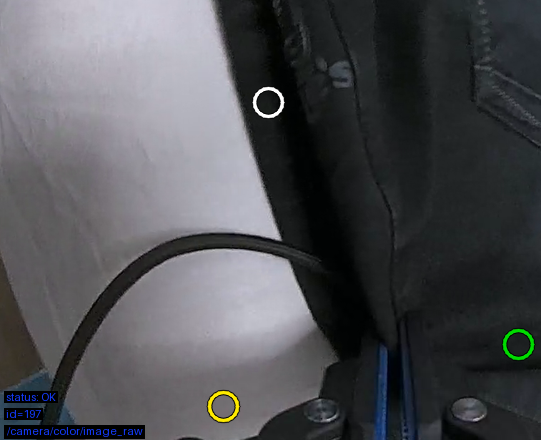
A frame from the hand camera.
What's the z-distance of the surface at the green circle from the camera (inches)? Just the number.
5.5
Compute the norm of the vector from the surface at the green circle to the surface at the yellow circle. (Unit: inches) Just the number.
4.4
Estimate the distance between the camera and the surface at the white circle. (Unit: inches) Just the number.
6.1
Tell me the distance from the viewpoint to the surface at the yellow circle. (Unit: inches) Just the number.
5.9
